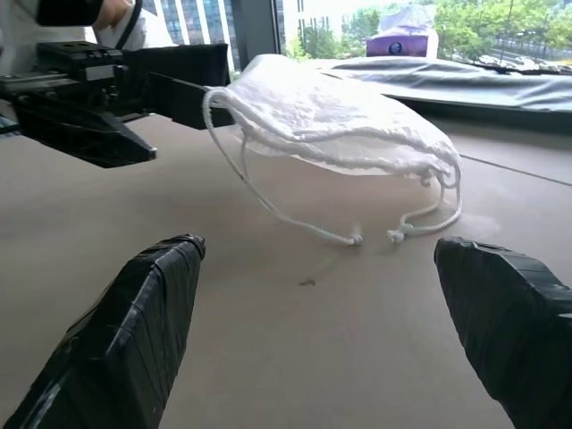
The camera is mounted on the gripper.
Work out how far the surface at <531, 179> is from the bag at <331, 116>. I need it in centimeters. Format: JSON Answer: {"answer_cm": 17.2}
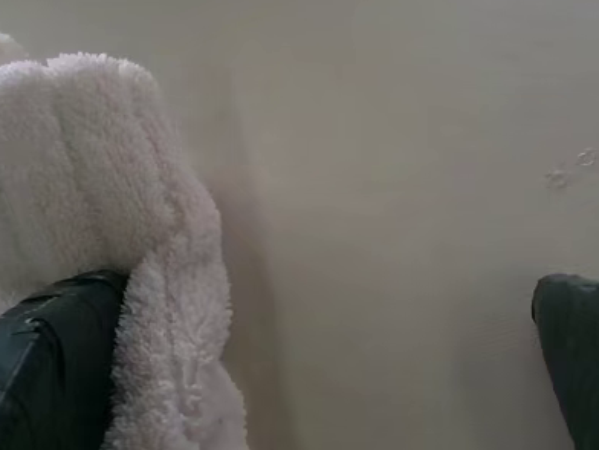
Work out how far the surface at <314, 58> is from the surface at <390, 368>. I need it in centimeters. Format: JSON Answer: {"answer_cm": 7.4}
